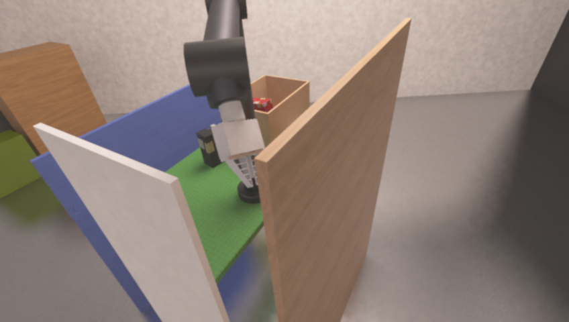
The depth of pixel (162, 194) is 59 centimetres.
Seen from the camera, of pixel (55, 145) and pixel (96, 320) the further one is pixel (96, 320).
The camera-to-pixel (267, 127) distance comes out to 116 centimetres.
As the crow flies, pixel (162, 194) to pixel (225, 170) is 61 centimetres.
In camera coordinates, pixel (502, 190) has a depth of 234 centimetres.
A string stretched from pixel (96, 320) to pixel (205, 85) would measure 184 centimetres.
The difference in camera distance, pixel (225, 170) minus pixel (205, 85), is 69 centimetres.
